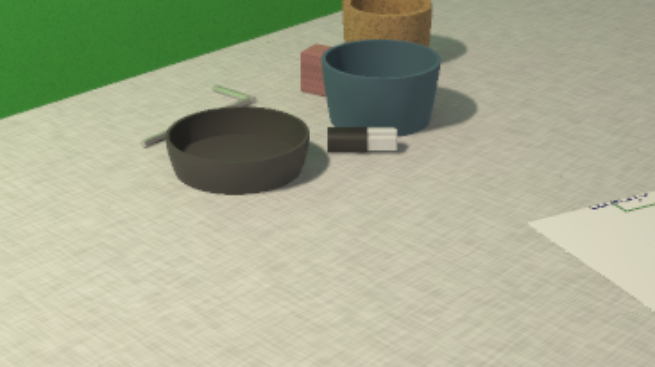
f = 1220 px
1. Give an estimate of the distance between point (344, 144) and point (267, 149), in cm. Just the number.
3.9
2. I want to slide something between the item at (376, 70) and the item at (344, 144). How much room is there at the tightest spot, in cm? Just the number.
0.8
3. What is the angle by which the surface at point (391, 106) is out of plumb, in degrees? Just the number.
8
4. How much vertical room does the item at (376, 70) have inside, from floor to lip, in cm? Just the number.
3.3
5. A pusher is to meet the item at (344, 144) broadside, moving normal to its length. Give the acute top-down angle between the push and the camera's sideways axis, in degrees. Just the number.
89
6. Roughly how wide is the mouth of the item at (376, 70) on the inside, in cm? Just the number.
5.9
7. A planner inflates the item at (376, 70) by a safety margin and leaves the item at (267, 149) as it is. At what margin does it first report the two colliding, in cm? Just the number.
3.1
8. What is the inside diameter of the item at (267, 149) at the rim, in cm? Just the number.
6.8
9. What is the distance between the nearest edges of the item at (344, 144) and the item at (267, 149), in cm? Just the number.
1.2
